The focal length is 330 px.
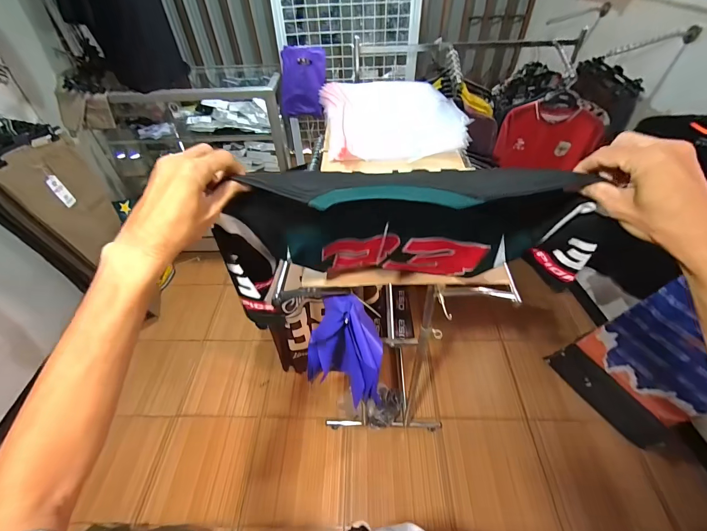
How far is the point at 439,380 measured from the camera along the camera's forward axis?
157.4 centimetres

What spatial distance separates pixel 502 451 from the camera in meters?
1.378

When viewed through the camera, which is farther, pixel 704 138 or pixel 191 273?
pixel 191 273

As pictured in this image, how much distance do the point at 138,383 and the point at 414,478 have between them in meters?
1.329

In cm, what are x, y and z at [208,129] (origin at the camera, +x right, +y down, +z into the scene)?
(-71.0, -66.5, 162.8)

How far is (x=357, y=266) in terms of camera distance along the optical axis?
64.5cm

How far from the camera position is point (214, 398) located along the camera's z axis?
1.553 metres

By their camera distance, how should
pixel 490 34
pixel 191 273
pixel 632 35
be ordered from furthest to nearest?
1. pixel 490 34
2. pixel 191 273
3. pixel 632 35

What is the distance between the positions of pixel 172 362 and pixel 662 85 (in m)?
2.633

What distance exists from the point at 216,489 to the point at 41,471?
4.210ft

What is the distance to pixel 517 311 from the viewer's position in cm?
178.5

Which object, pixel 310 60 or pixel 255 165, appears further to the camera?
pixel 255 165

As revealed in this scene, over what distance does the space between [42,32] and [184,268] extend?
1.195 metres

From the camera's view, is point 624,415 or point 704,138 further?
point 624,415

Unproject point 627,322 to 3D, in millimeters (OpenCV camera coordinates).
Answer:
(1084, 224, 1319)

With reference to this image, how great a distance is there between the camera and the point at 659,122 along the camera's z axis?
117.8 cm

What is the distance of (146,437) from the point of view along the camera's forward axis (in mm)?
1438

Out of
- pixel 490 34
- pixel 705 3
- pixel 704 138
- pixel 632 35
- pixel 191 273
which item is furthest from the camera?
pixel 490 34

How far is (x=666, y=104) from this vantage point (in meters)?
1.484

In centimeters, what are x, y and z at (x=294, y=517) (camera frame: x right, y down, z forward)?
(-21.8, 93.2, 123.4)

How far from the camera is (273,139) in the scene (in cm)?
157.8

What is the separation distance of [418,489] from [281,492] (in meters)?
0.534

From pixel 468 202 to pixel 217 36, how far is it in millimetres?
2674
